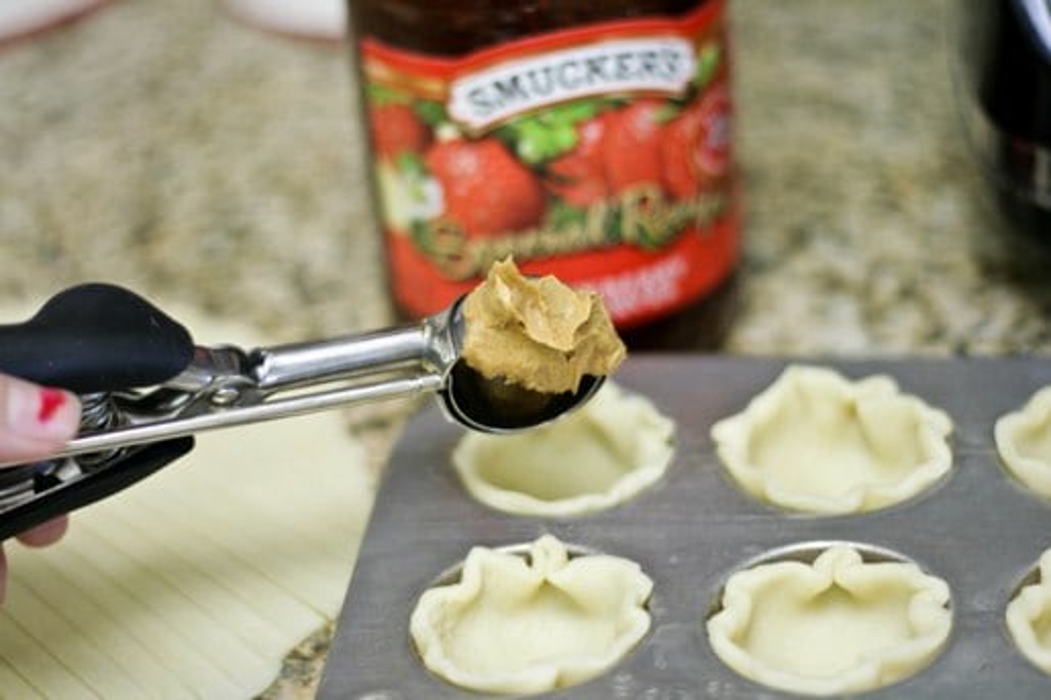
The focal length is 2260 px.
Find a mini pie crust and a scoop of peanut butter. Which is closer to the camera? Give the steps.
Mini pie crust: at (835, 443), depth: about 50.3 cm
Scoop of peanut butter: at (537, 331), depth: about 44.2 cm
Depths: 44.2 < 50.3
Closer to the camera: scoop of peanut butter
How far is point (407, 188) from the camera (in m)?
0.52
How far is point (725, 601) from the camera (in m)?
0.44
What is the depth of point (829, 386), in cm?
49.6
